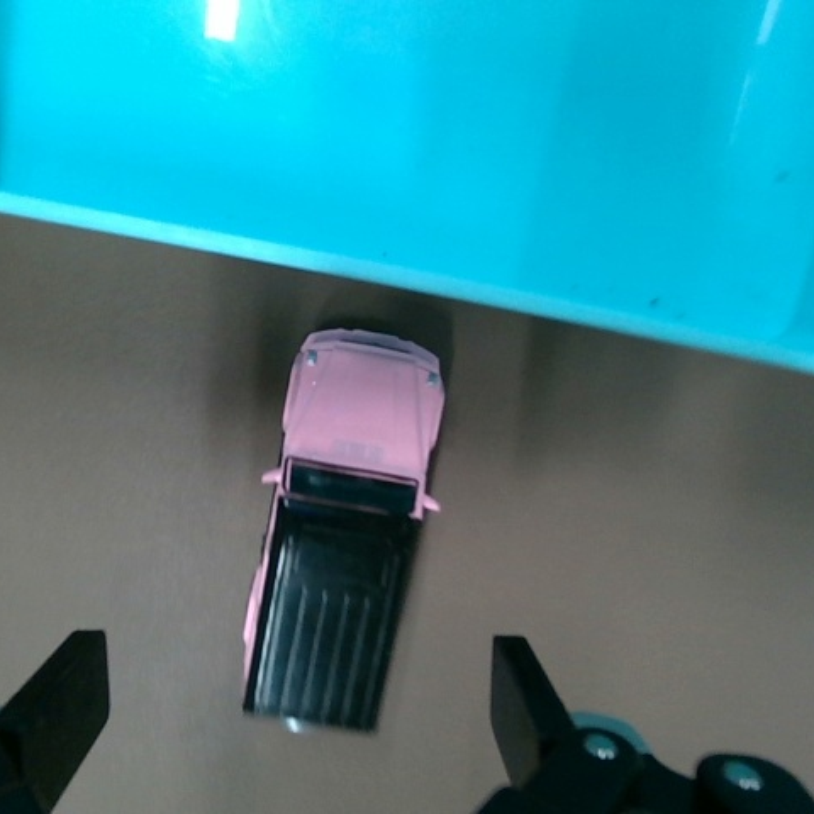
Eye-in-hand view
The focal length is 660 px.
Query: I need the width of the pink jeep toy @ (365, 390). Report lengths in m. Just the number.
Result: 0.046
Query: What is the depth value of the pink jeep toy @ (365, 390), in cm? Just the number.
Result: 20.7
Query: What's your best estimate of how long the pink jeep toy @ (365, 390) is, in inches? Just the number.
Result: 5.0
